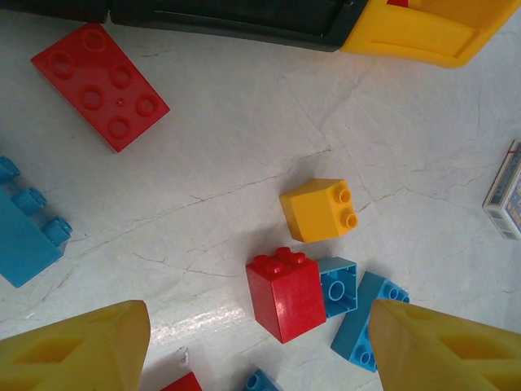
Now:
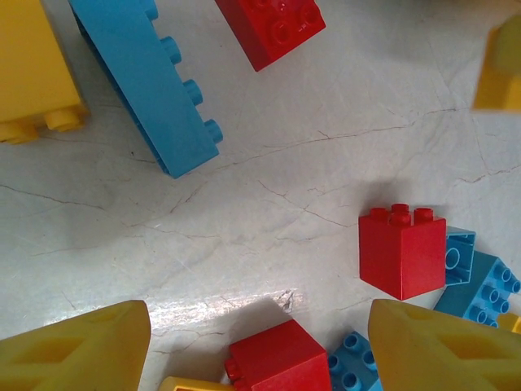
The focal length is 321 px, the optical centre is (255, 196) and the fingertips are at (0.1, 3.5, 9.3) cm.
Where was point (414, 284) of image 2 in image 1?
[294, 326]
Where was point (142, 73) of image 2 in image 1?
out of view
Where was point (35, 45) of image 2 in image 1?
out of view
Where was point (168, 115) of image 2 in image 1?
out of view
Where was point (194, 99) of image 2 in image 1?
[27, 210]
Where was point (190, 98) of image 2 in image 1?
[22, 212]
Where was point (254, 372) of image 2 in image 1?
out of view
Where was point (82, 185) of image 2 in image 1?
out of view
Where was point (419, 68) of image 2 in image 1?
[287, 120]
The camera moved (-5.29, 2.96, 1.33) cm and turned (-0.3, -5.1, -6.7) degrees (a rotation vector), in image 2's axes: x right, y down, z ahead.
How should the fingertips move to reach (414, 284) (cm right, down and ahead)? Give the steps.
Same point in image 1: (294, 326)
Lens distortion: small
With the camera's turn undone = (294, 326) rotated by (0.3, 5.1, 6.7) degrees = (308, 331)
Shift in x = 308 - 414 = -106 px
Pixels from centre = 308 - 255 = 53 px
Depth = (focal length * move right - pixels from centre * move ahead) / shift = (321 * (-5.29) - 53 * 1.33) / (-106) = (-1698.09 - 70.49) / (-106) = -1768.58 / (-106) = 16.7 cm
Right of the camera = (x - centre x) * depth / focal length = (414 - 255) * 16.7 / 321 = 8.3 cm
Down from the camera = (y - centre y) * depth / focal length = (284 - 196) * 16.7 / 321 = 4.6 cm
Offset = (right, down, depth) - fingertips = (8.3, 4.6, 16.7) - (0.1, 3.5, 9.3) = (8.2, 1.1, 7.4) cm
If I closed now, would that point be between the fingertips? no
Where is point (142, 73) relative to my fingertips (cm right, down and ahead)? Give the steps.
Same point in image 1: out of view, so can't triangulate
Estimated depth: about 10.4 cm
Right of the camera = (x - centre x) * depth / focal length = (142 - 255) * 10.4 / 321 = -3.7 cm
Down from the camera = (y - centre y) * depth / focal length = (73 - 196) * 10.4 / 321 = -4.0 cm
Offset = (right, down, depth) - fingertips = (-3.7, -4.0, 10.4) - (0.1, 3.5, 9.3) = (-3.8, -7.5, 1.1) cm
If I closed now, would that point be between the fingertips? no
